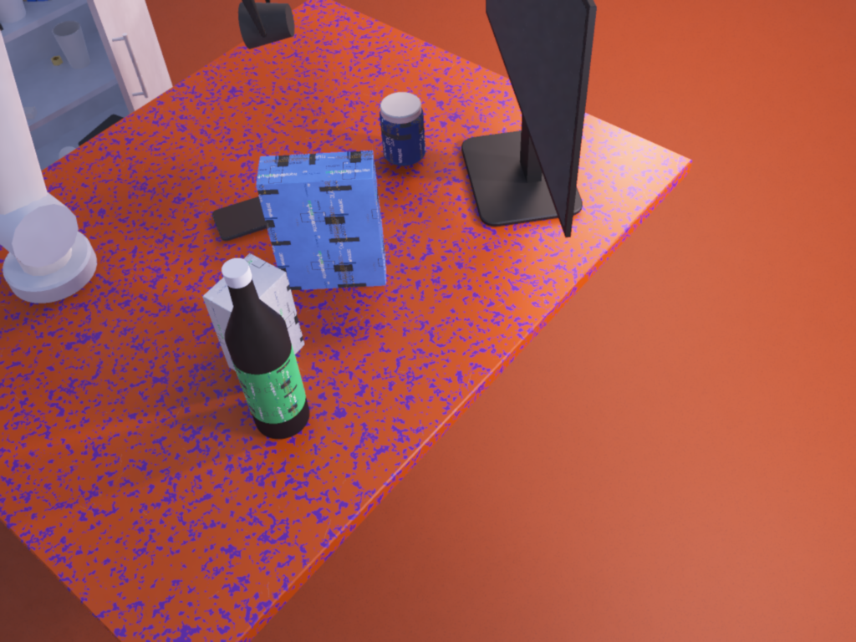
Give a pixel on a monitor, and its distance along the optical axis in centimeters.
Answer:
[549,110], 119.1 centimeters

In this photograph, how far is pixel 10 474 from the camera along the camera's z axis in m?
1.179

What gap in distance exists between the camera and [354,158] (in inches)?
47.88

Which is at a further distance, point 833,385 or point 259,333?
point 833,385

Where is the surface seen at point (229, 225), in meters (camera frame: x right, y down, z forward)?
(-0.324, -0.156, 1.446)

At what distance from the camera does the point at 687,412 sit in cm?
193.2

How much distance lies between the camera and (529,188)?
4.809ft

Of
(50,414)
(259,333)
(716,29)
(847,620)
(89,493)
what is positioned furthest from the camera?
(716,29)

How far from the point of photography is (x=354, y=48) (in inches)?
69.20

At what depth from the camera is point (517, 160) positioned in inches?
59.45

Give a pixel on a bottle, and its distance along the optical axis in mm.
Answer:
(263, 358), 1055 mm

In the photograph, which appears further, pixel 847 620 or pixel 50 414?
pixel 847 620

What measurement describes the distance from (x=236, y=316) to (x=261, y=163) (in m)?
0.284

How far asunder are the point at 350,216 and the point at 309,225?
6.1cm

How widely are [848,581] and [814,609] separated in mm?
94

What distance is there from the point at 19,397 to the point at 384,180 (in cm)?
66.3

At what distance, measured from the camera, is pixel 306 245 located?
128.5 centimetres

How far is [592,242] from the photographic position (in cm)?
139.5

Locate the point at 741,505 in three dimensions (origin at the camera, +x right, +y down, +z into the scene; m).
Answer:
(0.634, 0.372, 1.788)
